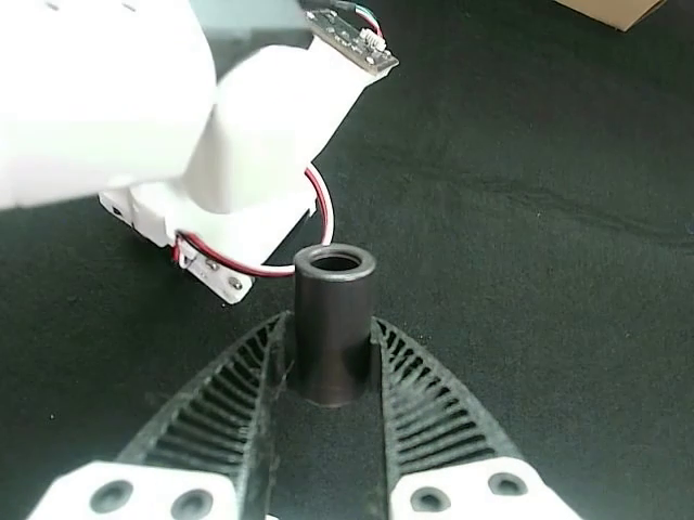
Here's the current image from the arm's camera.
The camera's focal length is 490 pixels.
For this image, determine the depth of the surface at (432, 35).
1: 14 in
2: 9 in
1: 14 in
Estimate the distance between the camera and the surface at (349, 496).
1: 3 in
2: 9 in
3: 5 in
2: 9 in
Measure the straight-line distance from the surface at (622, 170) to the surface at (389, 181).
1: 12 in
2: 7 in
3: 19 in
4: 31 in
2: 7 in
Camera distance of the surface at (622, 170)?
1: 14 in
2: 28 in
1: 14 in
I need to know which is nearer the camera, the surface at (392, 349) or the surface at (670, 281).
1: the surface at (392, 349)
2: the surface at (670, 281)
1: the surface at (392, 349)
How far back from the lens is the surface at (540, 345)?
1: 5 in
2: 11 in
3: 3 in
4: 1 in
2: 11 in
I'd like the distance from the camera to the surface at (389, 181).
1: 82 in
2: 12 in
3: 43 in
4: 22 in
2: 12 in
